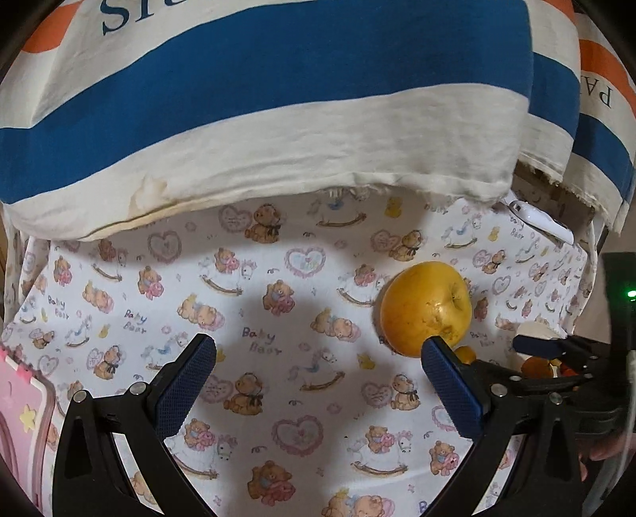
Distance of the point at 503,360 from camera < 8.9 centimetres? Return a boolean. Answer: False
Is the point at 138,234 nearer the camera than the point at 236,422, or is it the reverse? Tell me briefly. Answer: The nearer one is the point at 236,422.
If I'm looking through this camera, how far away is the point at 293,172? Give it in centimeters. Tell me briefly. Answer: 11.2 centimetres or so.
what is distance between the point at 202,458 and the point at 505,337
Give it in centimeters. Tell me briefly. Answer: Straight line: 36.9 centimetres.
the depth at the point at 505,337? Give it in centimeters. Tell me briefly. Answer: Close to 25.4 centimetres.
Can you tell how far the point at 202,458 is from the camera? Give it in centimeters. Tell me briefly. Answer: It's about 11.2 centimetres away.
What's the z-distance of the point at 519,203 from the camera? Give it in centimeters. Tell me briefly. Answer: About 22.0 centimetres.
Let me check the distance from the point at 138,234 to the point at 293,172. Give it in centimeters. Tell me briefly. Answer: They're about 16.8 centimetres apart.
